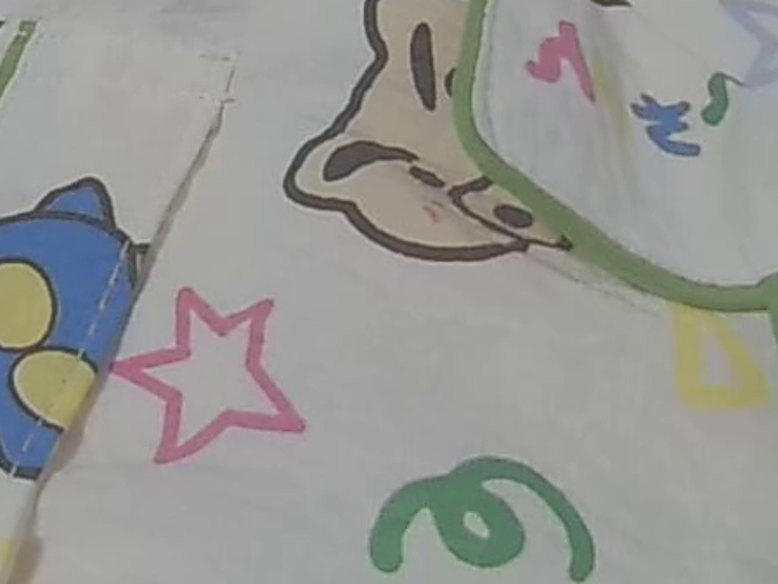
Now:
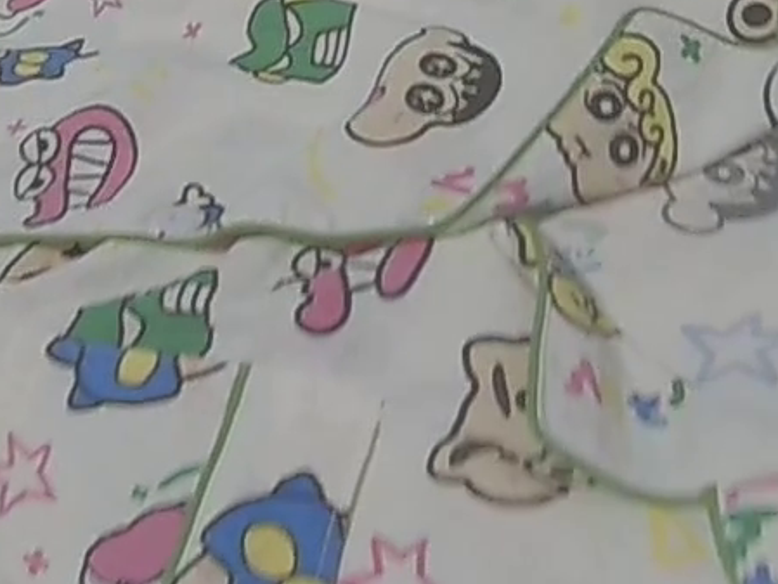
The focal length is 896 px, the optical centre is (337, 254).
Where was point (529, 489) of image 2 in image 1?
[457, 235]
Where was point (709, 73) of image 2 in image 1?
out of view
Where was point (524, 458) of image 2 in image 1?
[451, 182]
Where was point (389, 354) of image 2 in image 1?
[248, 5]
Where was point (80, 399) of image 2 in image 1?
out of view
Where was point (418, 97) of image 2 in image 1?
out of view
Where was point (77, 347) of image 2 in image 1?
out of view
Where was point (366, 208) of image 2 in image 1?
out of view
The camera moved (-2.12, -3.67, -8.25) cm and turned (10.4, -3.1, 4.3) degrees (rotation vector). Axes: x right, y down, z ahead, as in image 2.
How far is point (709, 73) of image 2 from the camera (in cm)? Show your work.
In image 1: out of view, so can't triangulate
Depth by eye ≈ 23.1 cm
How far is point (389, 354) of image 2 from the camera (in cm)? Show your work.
In image 1: (248, 5)
Lens distortion: small
Without the rotation = (248, 5) rotated by (-10.4, 3.1, -4.3) degrees = (287, 179)
Disparity in y = 179 - 354 = -175 px
Pixels from centre = 179 - 254 = -75 px
Depth = (focal length * move down - pixels from centre * move ahead) / disparity = (896 * (-3.67) - (-75) * (-8.25)) / (-175) = (-3288.32 - 618.75) / (-175) = -3907.07 / (-175) = 22.3 cm
